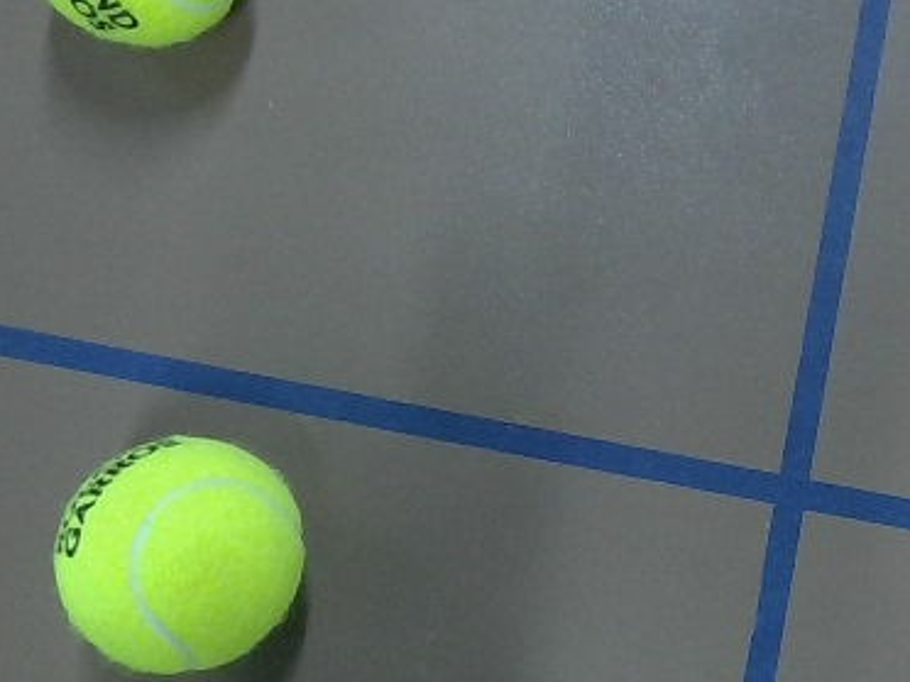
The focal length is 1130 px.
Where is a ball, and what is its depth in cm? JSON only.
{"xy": [179, 539], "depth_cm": 30.5}
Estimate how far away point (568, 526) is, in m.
0.371
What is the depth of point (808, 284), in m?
0.383
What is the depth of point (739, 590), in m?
0.370
